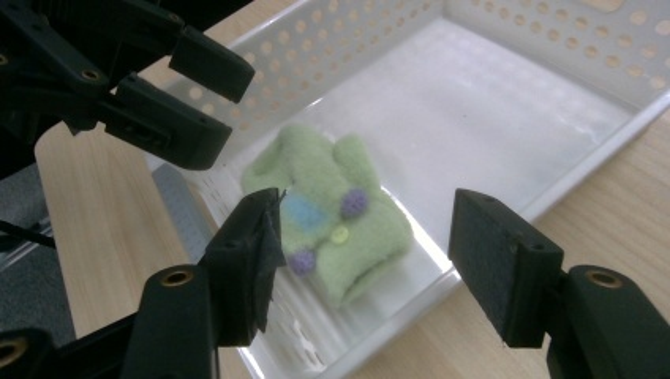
Of the green plush at [332, 213] and the spot at pixel [354, 38], the camera is farther from the spot at pixel [354, 38].
The spot at pixel [406, 237] has a depth from the camera of 0.184m.
The nearer to the camera, of the spot at pixel [109, 168] and the spot at pixel [49, 81], is the spot at pixel [49, 81].
From the viewpoint of this photo, the spot at pixel [256, 105] is 0.276m away.
In this image, the depth of the spot at pixel [421, 123] is roughly 0.269m.
From the lens, the spot at pixel [138, 111] is about 0.127m away.
Going straight from the spot at pixel [49, 81] to the spot at pixel [406, 237] covers 0.163m.
